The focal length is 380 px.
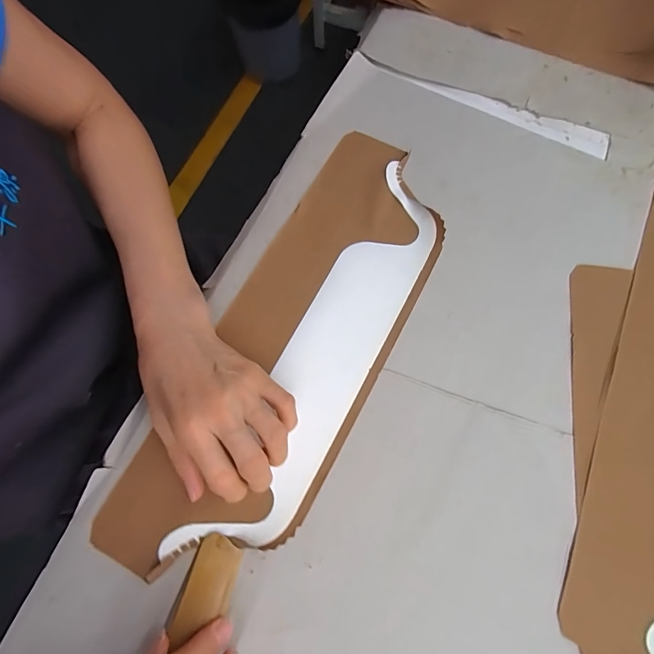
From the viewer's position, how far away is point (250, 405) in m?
0.253

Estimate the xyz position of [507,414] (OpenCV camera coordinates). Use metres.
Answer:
(0.140, 0.068, 0.293)

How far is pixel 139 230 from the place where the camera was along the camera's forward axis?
28.4 cm

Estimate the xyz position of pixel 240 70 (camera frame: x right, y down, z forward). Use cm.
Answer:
(-29.8, -88.8, 130.6)

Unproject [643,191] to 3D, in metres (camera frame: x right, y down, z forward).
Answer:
(0.296, -0.126, 0.352)

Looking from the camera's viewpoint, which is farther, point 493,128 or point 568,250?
point 493,128

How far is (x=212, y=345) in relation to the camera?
0.276 metres

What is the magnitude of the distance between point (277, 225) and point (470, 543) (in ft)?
0.987

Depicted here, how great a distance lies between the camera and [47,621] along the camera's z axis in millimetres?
258

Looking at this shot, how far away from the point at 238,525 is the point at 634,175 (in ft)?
1.524

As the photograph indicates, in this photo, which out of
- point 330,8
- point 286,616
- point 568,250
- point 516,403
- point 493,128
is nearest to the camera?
point 286,616

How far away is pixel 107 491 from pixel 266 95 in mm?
1415

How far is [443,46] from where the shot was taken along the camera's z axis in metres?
0.408

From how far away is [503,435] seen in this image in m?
0.288

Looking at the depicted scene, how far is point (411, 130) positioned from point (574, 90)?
0.632 feet

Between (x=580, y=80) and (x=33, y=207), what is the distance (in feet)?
1.692

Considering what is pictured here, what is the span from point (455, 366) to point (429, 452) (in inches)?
2.79

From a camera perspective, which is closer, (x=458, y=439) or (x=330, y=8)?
(x=458, y=439)

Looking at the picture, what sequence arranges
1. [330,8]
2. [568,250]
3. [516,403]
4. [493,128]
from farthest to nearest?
1. [330,8]
2. [493,128]
3. [568,250]
4. [516,403]

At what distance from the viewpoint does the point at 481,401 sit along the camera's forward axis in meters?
0.297

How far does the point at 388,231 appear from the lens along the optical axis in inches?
13.34

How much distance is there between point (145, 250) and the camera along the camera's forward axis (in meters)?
0.281

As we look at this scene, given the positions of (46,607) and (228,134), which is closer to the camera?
(46,607)
